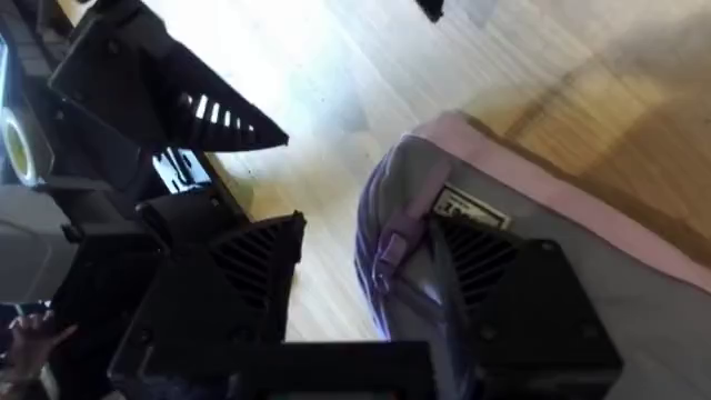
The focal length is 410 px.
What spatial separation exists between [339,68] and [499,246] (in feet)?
0.61

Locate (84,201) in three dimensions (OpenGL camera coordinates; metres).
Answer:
(-0.210, -0.006, -0.309)

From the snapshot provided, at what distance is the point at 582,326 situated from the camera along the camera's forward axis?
10.9cm

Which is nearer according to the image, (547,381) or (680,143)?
(547,381)

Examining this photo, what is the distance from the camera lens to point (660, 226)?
0.20m

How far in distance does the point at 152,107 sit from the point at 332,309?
22.6cm

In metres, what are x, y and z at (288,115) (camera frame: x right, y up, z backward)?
(-0.057, 0.063, -0.323)

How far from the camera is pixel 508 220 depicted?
207 mm

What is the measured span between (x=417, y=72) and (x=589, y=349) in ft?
0.62

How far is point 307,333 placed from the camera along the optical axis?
0.38 m

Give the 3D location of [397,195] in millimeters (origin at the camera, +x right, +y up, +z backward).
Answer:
(20, 0, -216)

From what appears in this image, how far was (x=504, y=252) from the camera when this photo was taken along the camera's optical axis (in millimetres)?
140

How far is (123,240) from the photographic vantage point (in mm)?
306

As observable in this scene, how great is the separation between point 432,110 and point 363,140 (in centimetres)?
5.7

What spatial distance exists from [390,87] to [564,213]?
130 millimetres

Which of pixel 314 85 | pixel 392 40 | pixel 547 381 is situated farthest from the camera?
pixel 314 85

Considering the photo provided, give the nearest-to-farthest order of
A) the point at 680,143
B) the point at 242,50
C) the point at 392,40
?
the point at 680,143 → the point at 392,40 → the point at 242,50

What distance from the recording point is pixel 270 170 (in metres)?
0.35

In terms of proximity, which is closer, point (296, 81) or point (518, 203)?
point (518, 203)

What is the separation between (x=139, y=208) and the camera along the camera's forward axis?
13.73 inches

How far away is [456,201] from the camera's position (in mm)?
212

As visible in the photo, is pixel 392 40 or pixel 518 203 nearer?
pixel 518 203

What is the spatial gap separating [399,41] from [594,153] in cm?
12.9
